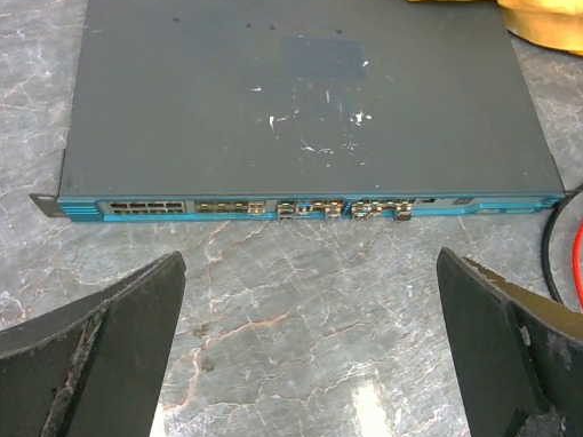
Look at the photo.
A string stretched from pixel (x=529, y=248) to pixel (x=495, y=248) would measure 1.5 in.
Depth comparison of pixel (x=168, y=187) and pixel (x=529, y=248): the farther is pixel (x=529, y=248).
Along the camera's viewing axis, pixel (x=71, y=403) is 3.3 in out.
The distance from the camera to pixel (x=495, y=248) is 16.7 in.
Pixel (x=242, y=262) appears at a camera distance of 15.2 in.
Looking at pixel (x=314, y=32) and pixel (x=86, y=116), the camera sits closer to pixel (x=86, y=116).
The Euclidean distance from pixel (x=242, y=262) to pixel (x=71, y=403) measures 11.9 in.
